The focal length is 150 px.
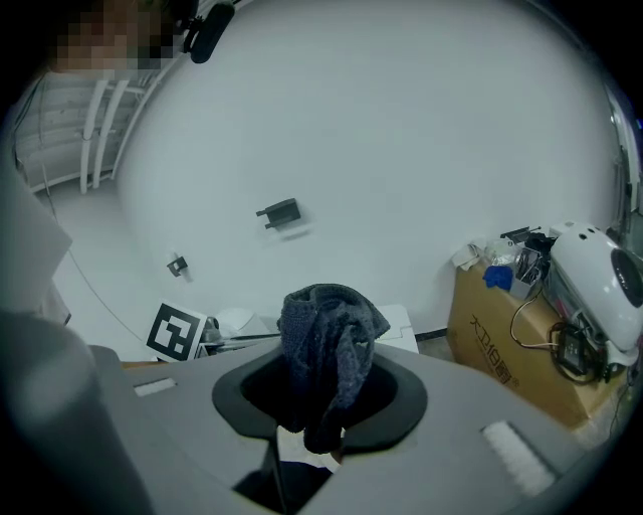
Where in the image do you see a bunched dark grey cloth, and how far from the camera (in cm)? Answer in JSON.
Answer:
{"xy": [329, 341], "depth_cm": 7.8}

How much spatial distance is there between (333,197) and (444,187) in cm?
51.0

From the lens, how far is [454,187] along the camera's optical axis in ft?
1.670

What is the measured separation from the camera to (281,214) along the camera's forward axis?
28.32 inches

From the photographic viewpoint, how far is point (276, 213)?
2.365 ft

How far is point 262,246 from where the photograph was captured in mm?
843

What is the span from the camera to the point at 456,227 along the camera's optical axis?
58.1 centimetres

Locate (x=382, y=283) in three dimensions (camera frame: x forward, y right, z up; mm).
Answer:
(794, 329, -118)

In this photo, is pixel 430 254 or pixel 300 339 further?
pixel 430 254

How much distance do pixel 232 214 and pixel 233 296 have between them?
0.655 m

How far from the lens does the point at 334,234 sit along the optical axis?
734 mm

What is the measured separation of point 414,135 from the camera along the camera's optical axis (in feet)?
1.517

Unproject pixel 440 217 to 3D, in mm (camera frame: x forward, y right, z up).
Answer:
(584, 548, 203)

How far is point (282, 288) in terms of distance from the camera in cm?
94.6

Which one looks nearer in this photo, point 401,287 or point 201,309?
point 401,287

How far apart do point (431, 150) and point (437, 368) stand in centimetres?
78.0

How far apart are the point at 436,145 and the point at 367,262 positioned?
24.84 inches

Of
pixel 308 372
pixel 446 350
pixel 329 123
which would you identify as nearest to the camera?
pixel 308 372
